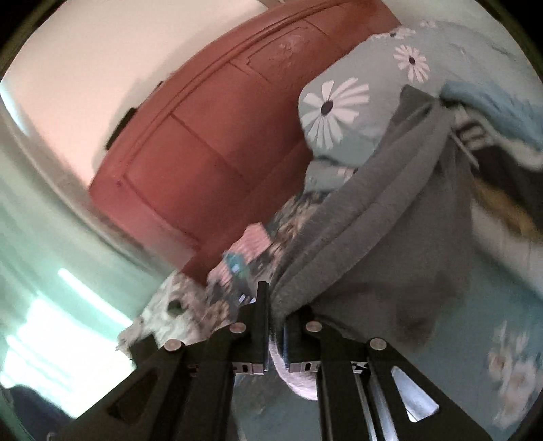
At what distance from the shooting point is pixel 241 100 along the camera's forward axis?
22.74 inches

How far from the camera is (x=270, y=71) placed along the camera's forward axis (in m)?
0.559

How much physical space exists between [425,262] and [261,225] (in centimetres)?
62.9

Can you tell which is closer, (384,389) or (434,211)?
(384,389)

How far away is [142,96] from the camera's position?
594 mm

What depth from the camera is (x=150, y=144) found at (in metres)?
0.553

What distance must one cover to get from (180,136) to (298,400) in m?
0.763

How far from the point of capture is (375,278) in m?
0.135

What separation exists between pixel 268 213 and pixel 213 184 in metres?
0.220

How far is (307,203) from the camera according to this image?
661 millimetres

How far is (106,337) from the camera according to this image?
0.887 m

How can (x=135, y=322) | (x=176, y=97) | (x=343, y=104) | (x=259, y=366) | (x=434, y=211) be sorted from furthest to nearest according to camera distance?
(x=135, y=322) > (x=176, y=97) > (x=343, y=104) > (x=434, y=211) > (x=259, y=366)

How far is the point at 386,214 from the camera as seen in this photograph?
95 millimetres

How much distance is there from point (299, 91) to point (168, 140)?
0.474m

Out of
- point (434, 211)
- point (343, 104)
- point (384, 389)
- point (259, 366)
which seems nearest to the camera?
point (384, 389)

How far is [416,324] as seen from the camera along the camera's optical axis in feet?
0.375

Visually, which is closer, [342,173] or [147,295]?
[342,173]

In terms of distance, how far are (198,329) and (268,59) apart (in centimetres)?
90.7

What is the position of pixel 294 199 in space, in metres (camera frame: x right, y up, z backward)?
(0.087, 0.113, -0.723)

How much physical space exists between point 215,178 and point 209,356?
2.120 ft

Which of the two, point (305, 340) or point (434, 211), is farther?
point (434, 211)

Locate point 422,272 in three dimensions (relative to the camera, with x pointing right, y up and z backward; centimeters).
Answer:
(11.1, -3.0, -12.0)

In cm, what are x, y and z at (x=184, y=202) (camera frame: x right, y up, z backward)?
(-28.1, 9.6, -64.7)
